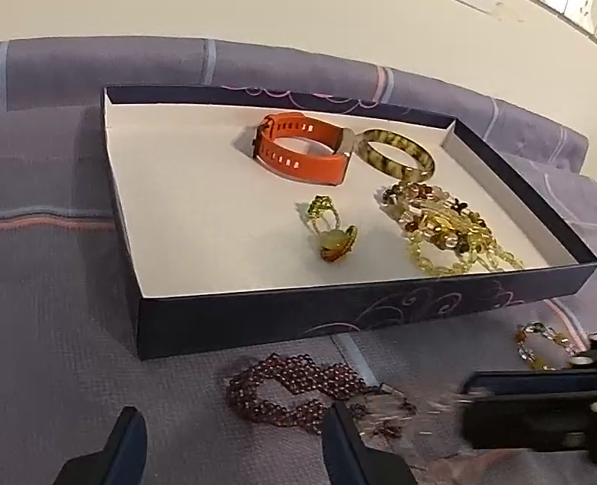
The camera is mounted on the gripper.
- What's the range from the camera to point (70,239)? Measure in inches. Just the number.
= 7.4
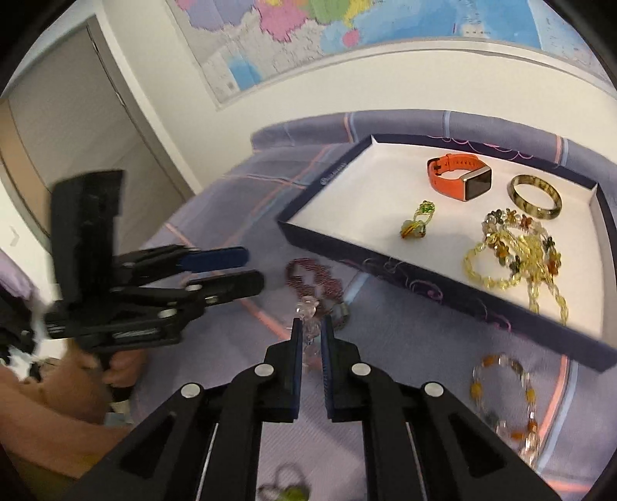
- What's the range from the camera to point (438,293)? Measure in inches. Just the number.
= 5.0
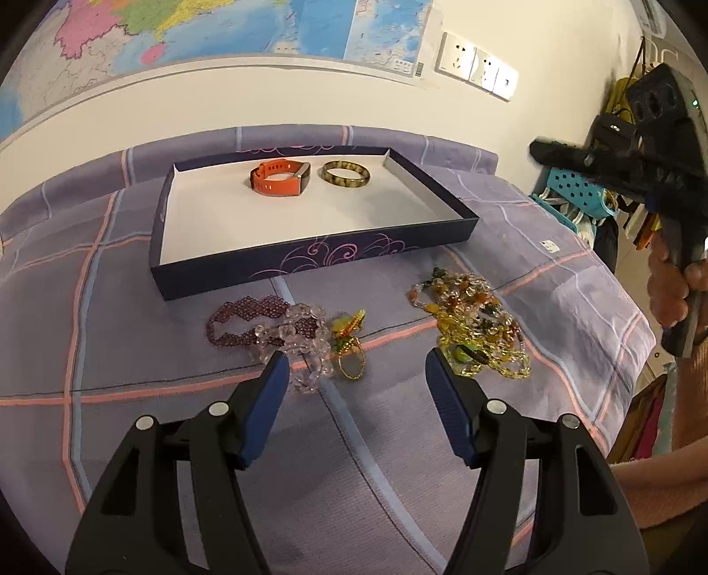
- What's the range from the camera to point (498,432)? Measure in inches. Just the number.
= 2.4
